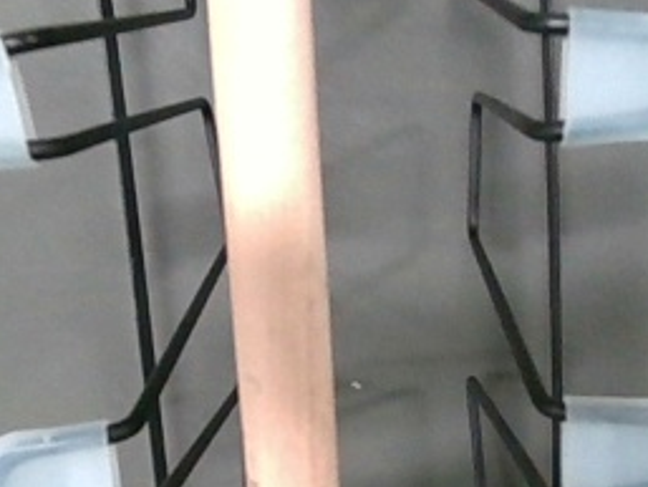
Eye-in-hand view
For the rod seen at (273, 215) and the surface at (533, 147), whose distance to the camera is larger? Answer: surface at (533, 147)
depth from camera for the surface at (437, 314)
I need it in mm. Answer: 318
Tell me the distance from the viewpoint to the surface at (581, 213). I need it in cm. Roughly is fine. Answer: 31
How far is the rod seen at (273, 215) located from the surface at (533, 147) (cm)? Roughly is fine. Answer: 19
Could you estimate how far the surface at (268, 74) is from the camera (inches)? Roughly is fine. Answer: 5
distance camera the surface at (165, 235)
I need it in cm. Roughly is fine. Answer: 32
